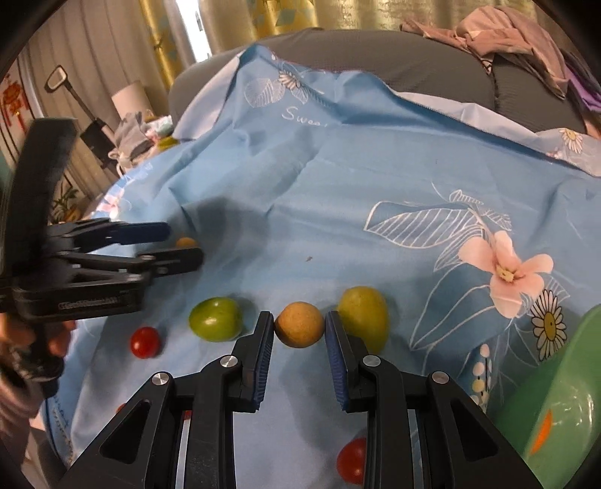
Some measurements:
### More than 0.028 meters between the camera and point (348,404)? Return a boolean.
true

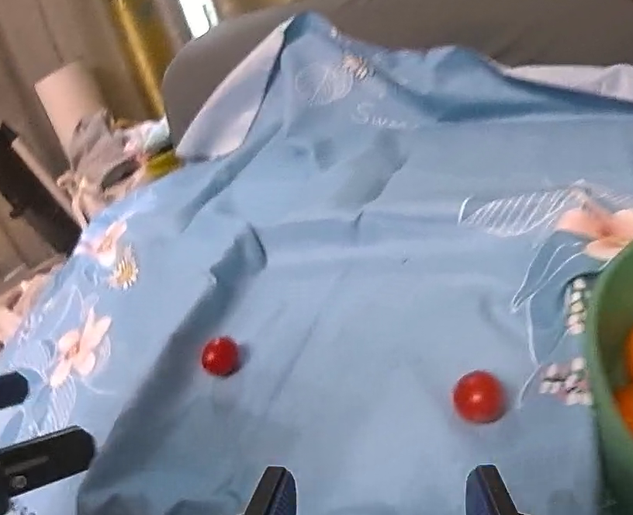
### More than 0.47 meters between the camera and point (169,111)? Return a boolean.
true

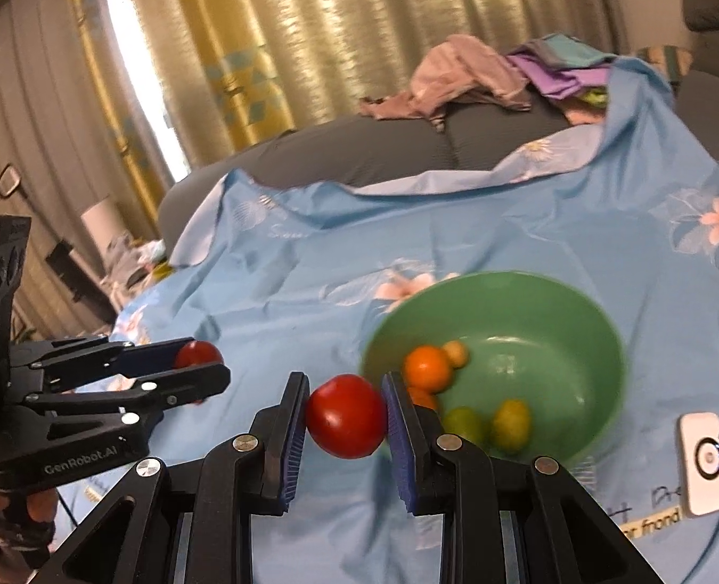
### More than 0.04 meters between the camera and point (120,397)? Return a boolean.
true

